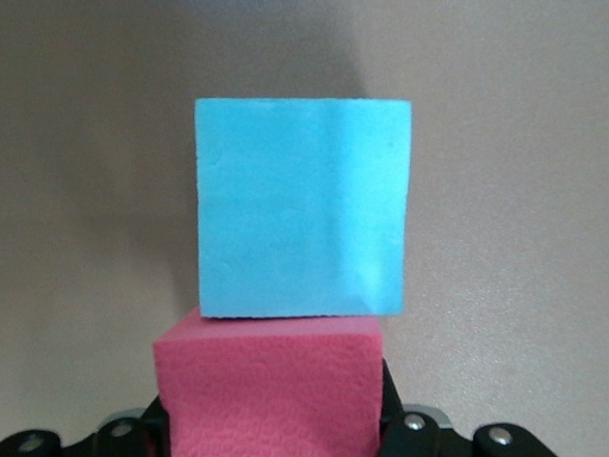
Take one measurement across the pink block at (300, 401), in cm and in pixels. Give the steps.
Real size: about 5.6 cm
Opposite edges: (162, 401), (380, 401)
Size in pixels = 380 - 162 = 218 px
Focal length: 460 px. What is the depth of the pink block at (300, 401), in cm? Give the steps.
Depth = focal length * real size / size in pixels = 460 * 5.6 / 218 = 11.8 cm
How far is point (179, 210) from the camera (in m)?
0.19
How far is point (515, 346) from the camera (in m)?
0.19
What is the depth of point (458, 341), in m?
0.19
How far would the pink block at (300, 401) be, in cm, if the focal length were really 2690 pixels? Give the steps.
Depth = focal length * real size / size in pixels = 2690 * 5.6 / 218 = 69.1 cm
